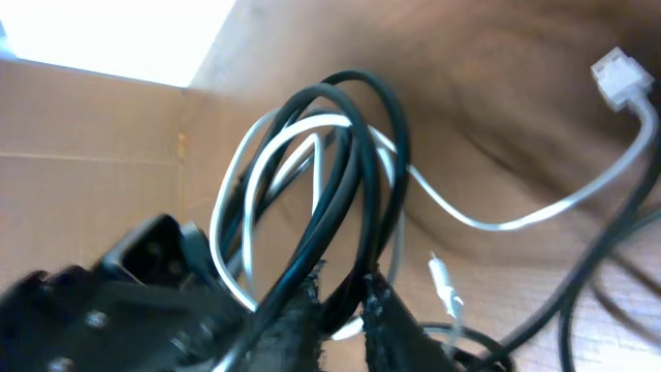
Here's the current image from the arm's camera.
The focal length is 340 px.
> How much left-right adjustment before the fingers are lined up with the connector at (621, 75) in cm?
Looks like 12.7 cm to the right.
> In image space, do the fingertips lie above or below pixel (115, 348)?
In the picture, the fingertips are above pixel (115, 348).
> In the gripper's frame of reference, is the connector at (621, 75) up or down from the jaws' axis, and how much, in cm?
Shift 5.4 cm up.
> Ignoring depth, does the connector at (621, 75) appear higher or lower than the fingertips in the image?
The connector at (621, 75) is higher in the image.
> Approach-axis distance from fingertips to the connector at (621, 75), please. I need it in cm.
It's 8.0 cm.
